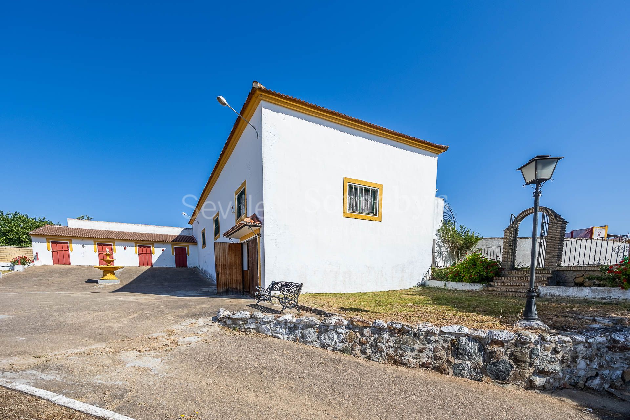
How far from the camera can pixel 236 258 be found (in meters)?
9.40

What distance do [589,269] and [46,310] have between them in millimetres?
14423

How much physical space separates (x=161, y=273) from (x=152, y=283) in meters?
5.64

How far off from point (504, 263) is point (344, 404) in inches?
369

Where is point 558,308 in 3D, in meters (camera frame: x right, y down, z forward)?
(5.44, 2.19, 5.25)

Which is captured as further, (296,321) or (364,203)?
(364,203)

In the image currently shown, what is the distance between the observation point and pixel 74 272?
17.6 metres

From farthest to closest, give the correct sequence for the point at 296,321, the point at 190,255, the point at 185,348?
the point at 190,255, the point at 296,321, the point at 185,348

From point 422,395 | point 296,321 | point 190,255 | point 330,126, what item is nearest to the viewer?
point 422,395

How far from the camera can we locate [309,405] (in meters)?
2.76

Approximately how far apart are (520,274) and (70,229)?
32.8 m

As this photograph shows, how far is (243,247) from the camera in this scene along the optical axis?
31.3ft

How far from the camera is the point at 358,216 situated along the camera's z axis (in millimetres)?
8750

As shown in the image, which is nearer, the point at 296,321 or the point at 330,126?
the point at 296,321

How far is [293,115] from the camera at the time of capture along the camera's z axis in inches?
306

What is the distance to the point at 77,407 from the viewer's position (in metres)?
2.23

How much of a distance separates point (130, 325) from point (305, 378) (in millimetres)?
3900

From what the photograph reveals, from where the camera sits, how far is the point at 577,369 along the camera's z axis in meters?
3.61

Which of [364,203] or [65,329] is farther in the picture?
[364,203]

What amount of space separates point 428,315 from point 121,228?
1243 inches

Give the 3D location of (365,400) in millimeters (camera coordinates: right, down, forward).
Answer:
(635, 2396, 2969)

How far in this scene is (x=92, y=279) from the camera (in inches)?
596

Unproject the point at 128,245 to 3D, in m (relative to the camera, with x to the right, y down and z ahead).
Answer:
(-17.77, 3.40, 22.48)
